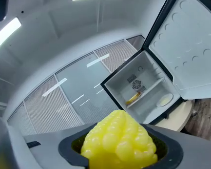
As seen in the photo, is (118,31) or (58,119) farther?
(118,31)

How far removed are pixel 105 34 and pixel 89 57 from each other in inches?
39.66

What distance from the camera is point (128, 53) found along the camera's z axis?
6.151 ft

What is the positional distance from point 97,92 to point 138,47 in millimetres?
1968

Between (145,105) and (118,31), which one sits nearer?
(145,105)

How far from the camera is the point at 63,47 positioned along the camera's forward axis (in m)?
1.868

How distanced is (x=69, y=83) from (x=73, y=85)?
0.095 meters

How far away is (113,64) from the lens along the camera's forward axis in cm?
173.7

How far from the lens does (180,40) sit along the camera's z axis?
0.174 m

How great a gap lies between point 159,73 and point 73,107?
1.505m

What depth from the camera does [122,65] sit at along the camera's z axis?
18.62 inches

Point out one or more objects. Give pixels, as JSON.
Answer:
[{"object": "fridge", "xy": [146, 89]}, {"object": "cob", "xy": [118, 149]}]

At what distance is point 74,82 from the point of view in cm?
156.7

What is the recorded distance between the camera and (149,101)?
0.572m

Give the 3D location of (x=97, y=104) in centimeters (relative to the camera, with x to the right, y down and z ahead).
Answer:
(-16.0, 38.7, 143.5)

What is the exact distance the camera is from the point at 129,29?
224.8 cm

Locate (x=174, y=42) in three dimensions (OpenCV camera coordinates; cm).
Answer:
(28.1, -18.9, 20.7)
